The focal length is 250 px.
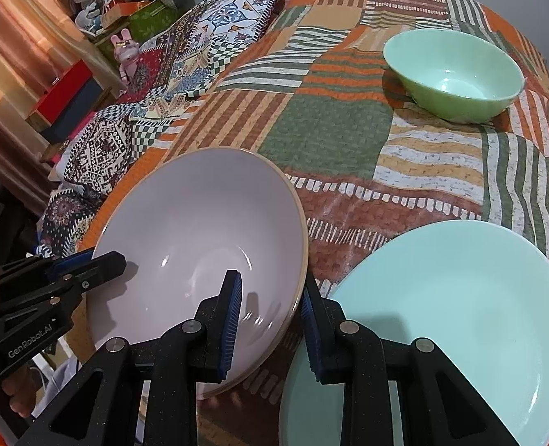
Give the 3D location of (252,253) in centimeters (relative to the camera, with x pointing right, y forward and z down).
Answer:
(-1.4, 16.3, 2.0)

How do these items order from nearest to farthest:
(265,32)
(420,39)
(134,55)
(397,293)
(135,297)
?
(397,293), (135,297), (420,39), (265,32), (134,55)

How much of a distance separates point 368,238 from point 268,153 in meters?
0.116

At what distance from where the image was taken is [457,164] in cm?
14.1

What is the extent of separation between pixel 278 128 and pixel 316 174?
0.072m

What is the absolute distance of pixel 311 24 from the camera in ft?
1.296

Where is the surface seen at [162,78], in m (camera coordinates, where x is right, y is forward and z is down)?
(-0.313, 0.578, -0.406)

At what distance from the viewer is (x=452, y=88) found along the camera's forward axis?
18.8cm

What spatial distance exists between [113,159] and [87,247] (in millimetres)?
387

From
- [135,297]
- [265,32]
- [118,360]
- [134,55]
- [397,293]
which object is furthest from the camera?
[134,55]

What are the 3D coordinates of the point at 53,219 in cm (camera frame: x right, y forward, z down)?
(-50.1, 41.2, -0.6)

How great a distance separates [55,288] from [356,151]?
0.747ft

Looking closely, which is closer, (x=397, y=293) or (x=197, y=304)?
(x=397, y=293)

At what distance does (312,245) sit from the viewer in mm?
164

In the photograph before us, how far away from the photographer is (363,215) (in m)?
0.159

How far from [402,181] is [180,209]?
163mm

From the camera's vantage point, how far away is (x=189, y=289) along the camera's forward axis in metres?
0.172

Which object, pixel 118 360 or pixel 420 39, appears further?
pixel 420 39

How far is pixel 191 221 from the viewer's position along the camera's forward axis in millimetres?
182

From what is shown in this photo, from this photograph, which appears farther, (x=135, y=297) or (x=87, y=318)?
(x=135, y=297)

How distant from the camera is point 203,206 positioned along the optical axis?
178 millimetres

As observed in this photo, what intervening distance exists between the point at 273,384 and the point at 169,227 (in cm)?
13.4

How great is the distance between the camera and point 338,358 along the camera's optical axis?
6.8 cm
